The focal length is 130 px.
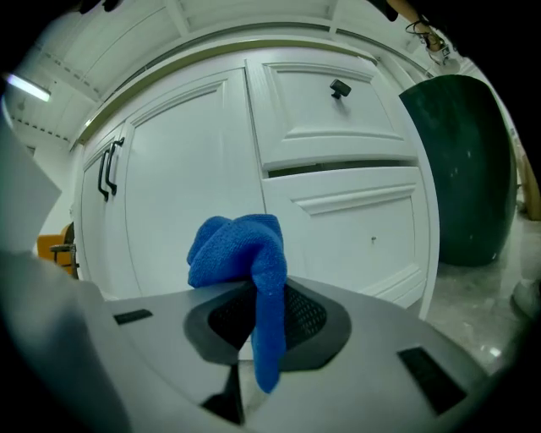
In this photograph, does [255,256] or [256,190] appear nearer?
[255,256]

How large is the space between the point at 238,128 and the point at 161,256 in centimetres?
21.7

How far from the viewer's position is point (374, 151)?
153 millimetres

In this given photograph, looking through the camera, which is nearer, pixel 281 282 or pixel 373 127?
pixel 281 282

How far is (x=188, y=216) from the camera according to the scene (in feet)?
0.493

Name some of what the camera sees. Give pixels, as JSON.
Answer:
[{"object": "dark bin", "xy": [456, 168]}]

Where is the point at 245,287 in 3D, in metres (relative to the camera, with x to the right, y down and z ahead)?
(-0.017, 0.053, 0.080)

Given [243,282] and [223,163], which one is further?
[223,163]

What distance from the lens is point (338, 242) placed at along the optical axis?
150 mm

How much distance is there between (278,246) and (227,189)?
0.331 feet

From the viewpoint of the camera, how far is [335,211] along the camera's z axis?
15.2 cm

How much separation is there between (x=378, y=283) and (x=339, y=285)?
76 millimetres

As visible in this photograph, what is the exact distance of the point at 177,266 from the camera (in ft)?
0.485

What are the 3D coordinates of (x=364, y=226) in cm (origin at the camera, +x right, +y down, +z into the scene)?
(12.9, 1.9, 15.1)

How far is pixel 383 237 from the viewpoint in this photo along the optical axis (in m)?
0.151

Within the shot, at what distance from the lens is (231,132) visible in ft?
0.504

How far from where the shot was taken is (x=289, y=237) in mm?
150

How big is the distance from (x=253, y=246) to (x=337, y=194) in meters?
0.127
